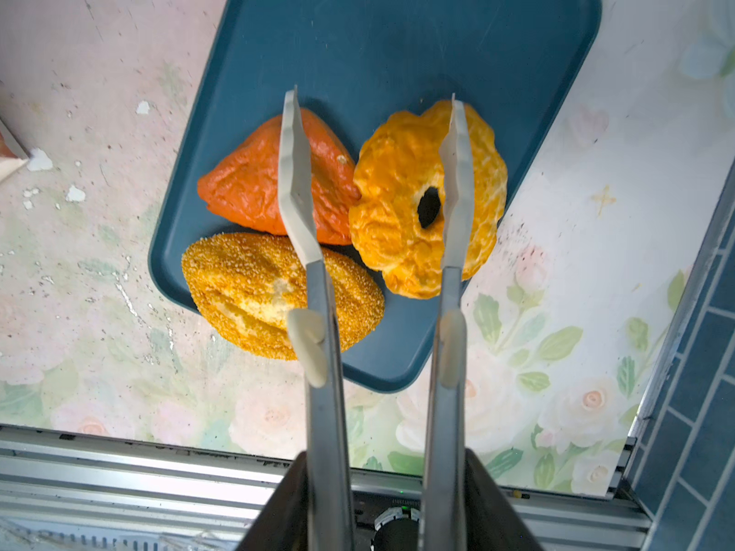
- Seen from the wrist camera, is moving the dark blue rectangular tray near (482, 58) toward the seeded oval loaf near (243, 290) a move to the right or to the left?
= left
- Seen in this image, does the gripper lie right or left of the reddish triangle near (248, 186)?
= right
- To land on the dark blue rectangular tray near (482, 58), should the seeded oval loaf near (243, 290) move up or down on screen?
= up
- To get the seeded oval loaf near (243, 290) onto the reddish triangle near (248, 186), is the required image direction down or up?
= up
